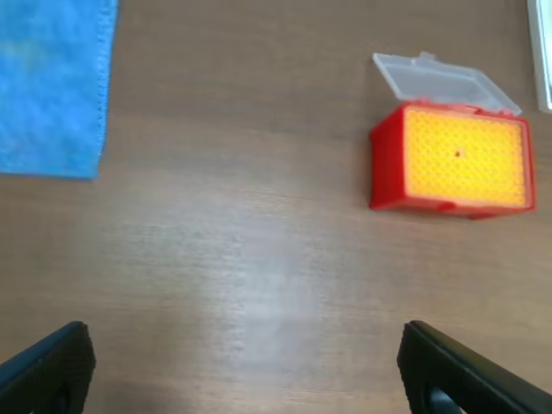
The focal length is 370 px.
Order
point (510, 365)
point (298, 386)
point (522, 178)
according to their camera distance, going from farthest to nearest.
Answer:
point (510, 365) > point (522, 178) > point (298, 386)

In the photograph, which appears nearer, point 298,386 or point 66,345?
point 66,345

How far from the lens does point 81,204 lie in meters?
0.297

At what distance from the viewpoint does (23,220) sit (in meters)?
0.282

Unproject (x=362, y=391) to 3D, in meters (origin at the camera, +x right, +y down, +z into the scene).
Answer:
(0.075, 0.162, 0.335)

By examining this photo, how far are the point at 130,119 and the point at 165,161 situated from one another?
1.95 inches

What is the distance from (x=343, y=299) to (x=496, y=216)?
16.9 centimetres

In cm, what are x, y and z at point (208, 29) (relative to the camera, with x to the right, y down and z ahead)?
(-6.6, -17.3, 35.8)

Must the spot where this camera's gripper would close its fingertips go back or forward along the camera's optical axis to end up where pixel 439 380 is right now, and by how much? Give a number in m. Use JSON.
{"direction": "back", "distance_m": 0.021}

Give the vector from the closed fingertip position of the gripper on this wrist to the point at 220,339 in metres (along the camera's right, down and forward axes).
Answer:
(-0.037, 0.075, 0.213)

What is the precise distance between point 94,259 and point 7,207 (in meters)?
0.082

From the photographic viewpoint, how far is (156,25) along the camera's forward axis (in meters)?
0.343

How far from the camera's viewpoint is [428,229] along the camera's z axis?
382 mm

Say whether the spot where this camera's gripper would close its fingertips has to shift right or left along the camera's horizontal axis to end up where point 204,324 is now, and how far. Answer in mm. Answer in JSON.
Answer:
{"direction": "left", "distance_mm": 51}

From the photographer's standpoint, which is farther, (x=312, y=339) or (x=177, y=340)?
(x=312, y=339)

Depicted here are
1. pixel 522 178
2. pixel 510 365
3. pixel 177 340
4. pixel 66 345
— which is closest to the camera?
pixel 66 345

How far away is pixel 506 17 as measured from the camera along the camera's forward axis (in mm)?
464

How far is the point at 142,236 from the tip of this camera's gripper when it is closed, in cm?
23.5

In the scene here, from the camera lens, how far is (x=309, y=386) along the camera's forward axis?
323 mm

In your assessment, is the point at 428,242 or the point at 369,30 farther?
the point at 369,30

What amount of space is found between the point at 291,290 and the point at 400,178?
0.434 feet

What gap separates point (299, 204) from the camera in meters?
0.350

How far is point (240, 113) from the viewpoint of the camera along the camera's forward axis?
351 millimetres

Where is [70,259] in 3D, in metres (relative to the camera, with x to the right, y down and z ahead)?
(-0.167, 0.043, 0.287)

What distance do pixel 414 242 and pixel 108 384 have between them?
30.0 centimetres

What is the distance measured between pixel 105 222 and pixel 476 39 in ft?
1.462

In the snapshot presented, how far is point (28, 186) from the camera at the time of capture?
287mm
